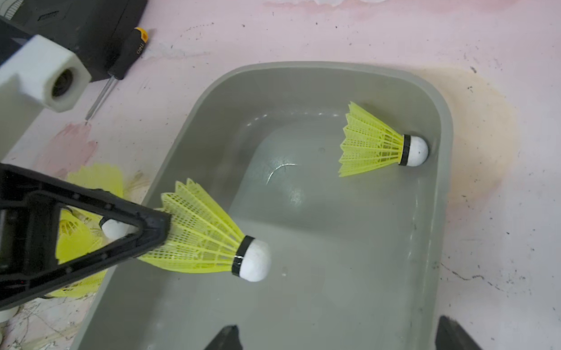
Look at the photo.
The spot at pixel column 362, row 200 is at a depth of 27.5 centimetres.
Going straight from the spot at pixel column 195, row 24 to the spot at pixel column 56, row 259 covers 42.0 centimetres.
Depth-wise, of the spot at pixel column 239, row 187 and the spot at pixel column 56, row 259, the nearer is the spot at pixel column 56, row 259.
As the crow flies, the spot at pixel column 380, row 167 to the spot at pixel column 362, row 200 is 3.4 centimetres.
